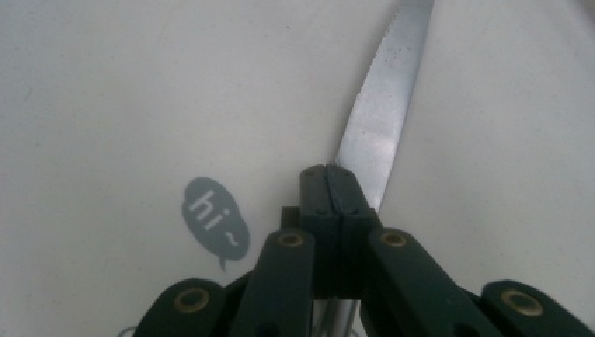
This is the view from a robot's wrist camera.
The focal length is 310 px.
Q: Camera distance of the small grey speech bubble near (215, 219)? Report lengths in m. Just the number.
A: 0.111
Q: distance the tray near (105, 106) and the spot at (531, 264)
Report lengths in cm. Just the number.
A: 17.1
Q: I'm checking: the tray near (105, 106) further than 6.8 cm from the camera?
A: yes
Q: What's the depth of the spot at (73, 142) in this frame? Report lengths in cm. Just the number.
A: 10.9
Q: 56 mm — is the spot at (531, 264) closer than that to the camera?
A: no
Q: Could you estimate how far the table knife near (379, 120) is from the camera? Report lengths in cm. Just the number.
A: 10.2
